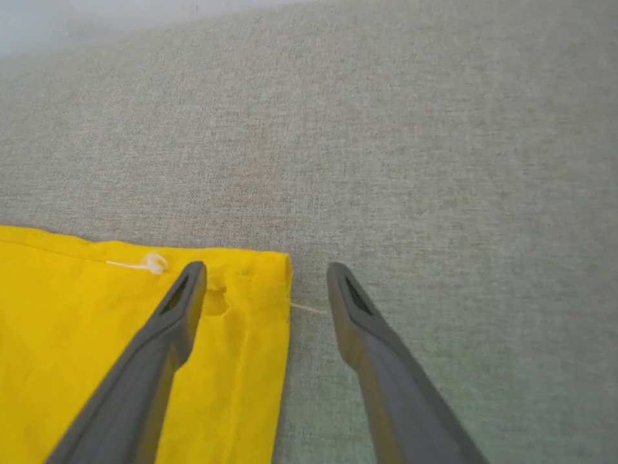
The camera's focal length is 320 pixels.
Input: What distance is there between the garment seen at (49, 309) and the surface at (180, 392) in cm? Roughly is fine.
Output: 9 cm
Input: Give me the direct distance from the surface at (20, 356) to the surface at (252, 317). I need it in cm. Roughly is fine.
Output: 12 cm
Input: What's the extra depth of the surface at (217, 113) beyond the surface at (252, 317) in cm? Roughly is fine.
Output: 6 cm
Input: depth of the surface at (180, 392)
I need it in cm. Roughly is fine.
Output: 11 cm
Input: What's the camera's distance to the garment seen at (49, 309) in cm? Roughly is fine.
Output: 14 cm
Input: Give me the depth of the surface at (20, 356). I need it in cm. Roughly is fine.
Output: 13 cm
Input: What's the z-distance of the surface at (216, 423) from the camera in cm? Roughly is fine.
Output: 11 cm
Input: farther from camera: the surface at (38, 319) or the surface at (600, 292)?
Output: the surface at (38, 319)
